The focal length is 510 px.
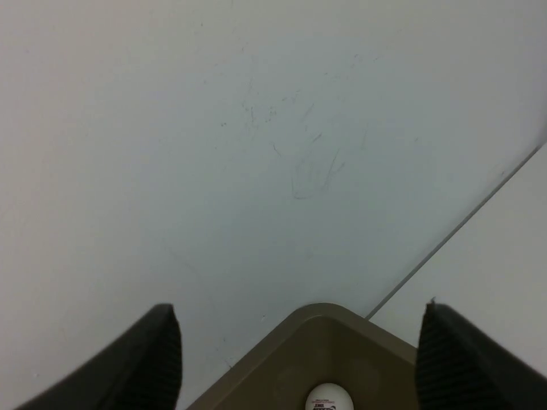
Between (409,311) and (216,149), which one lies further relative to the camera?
(409,311)

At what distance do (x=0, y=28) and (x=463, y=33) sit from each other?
0.396m

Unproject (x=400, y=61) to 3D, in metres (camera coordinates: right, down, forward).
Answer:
(0.101, -0.115, 0.411)

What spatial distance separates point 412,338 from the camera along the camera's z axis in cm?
50.9

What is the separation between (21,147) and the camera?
0.730ft

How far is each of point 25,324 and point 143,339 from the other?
0.624ft

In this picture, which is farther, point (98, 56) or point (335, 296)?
point (335, 296)

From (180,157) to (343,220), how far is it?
7.59 inches

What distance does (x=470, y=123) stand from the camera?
1.828 ft

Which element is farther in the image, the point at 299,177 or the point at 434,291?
the point at 434,291

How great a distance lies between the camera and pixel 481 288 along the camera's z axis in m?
0.551

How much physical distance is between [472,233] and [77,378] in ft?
1.991

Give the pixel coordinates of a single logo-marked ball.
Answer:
[327,397]

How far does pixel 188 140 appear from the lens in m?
0.286

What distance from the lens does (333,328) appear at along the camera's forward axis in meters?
0.429

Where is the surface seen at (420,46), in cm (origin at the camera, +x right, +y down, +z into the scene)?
(12.2, -13.1, 42.5)

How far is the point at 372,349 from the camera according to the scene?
0.411 meters

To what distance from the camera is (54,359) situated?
27.6cm
